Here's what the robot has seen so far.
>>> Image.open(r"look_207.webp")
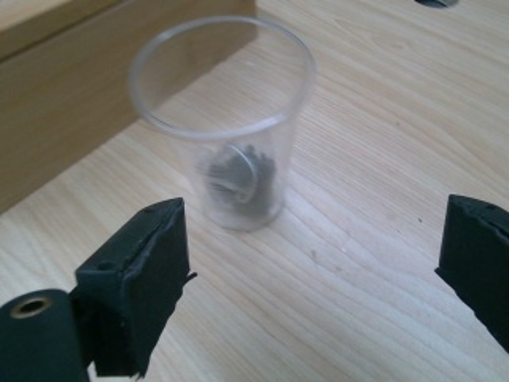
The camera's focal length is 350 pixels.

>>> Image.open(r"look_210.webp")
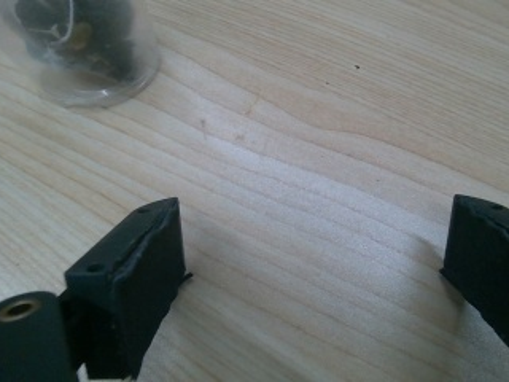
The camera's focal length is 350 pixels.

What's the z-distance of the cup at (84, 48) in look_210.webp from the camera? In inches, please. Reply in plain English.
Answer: Looks like 4.8 inches.
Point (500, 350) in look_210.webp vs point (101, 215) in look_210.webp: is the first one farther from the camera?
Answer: no
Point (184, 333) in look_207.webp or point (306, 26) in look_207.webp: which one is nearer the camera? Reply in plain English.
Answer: Point (184, 333) in look_207.webp.
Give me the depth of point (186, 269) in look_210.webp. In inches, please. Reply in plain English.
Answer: Close to 4.1 inches.
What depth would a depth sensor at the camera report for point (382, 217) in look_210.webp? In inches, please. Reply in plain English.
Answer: Looks like 4.2 inches.
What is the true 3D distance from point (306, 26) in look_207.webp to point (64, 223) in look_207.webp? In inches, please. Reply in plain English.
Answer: It comes to 9.6 inches.
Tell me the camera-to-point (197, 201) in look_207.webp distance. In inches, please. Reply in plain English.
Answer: Depth: 8.4 inches.
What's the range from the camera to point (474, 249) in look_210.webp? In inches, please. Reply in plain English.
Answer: I'd estimate 2.9 inches.
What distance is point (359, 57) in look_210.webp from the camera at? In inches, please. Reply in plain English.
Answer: Approximately 5.6 inches.
